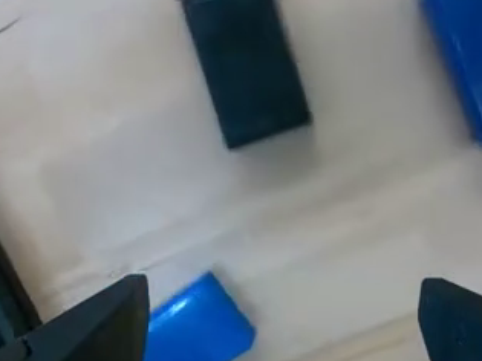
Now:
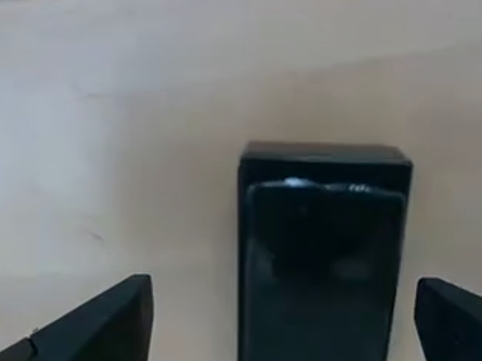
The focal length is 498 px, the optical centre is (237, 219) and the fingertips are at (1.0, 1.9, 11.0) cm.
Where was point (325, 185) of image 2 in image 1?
out of view
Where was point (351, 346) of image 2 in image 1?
[274, 80]
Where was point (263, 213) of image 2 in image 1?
[199, 18]
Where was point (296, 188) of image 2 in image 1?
out of view
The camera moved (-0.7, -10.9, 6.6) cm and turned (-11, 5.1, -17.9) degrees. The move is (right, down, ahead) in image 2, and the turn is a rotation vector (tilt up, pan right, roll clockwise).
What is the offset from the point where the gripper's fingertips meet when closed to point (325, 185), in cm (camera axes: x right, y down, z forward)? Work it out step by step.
Same point in image 1: out of view, so can't triangulate
Depth: about 9.9 cm
Right of the camera = (x - centre x) * depth / focal length = (325 - 237) * 9.9 / 498 = 1.7 cm
Down from the camera = (y - centre y) * depth / focal length = (185 - 219) * 9.9 / 498 = -0.7 cm
From the fingertips = (right, down, depth) - fingertips = (1.7, -0.7, 9.9) - (1.0, 1.9, 11.0) = (0.7, -2.6, -1.1) cm
Between the fingers? no
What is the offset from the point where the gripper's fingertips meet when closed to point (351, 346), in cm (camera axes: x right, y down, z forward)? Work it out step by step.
Same point in image 1: (274, 80)
Lens distortion: small
Without the rotation = (274, 80) rotated by (11, -5.1, 17.9) degrees = (290, -14)
Shift in y = -14 - 346 = -360 px
Pixels from centre = -14 - 219 = -233 px
Depth = (focal length * move down - pixels from centre * move ahead) / shift = (498 * (-10.9) - (-233) * 6.6) / (-360) = (-5428.2 - (-1537.8)) / (-360) = -3890.4 / (-360) = 10.8 cm
Right of the camera = (x - centre x) * depth / focal length = (351 - 237) * 10.8 / 498 = 2.5 cm
Down from the camera = (y - centre y) * depth / focal length = (346 - 219) * 10.8 / 498 = 2.8 cm
From the fingertips = (right, down, depth) - fingertips = (2.5, 2.8, 10.8) - (1.0, 1.9, 11.0) = (1.5, 0.9, -0.2) cm
Between the fingers? yes
